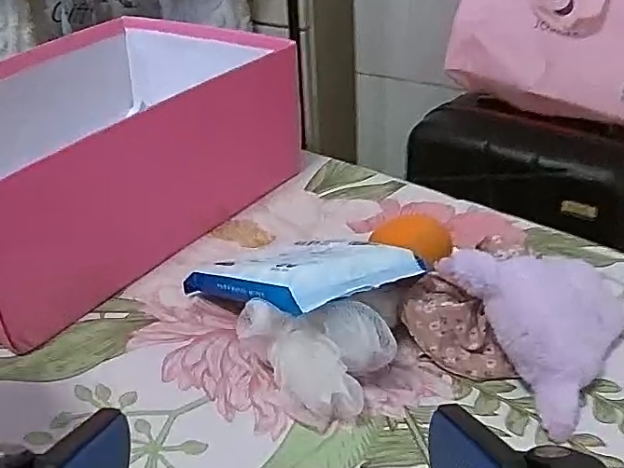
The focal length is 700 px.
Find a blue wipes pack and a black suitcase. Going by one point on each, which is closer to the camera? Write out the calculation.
Blue wipes pack: pixel (313, 276), depth ≈ 33.4 cm
Black suitcase: pixel (531, 162), depth ≈ 88.7 cm
Compare the depths: 33.4 < 88.7
Closer: blue wipes pack
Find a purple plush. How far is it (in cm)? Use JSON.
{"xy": [556, 326], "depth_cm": 32.3}
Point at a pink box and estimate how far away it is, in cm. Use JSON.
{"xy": [117, 200], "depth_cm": 41.0}
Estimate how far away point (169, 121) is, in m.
0.423
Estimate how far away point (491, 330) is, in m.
0.360
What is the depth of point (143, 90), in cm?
63.7
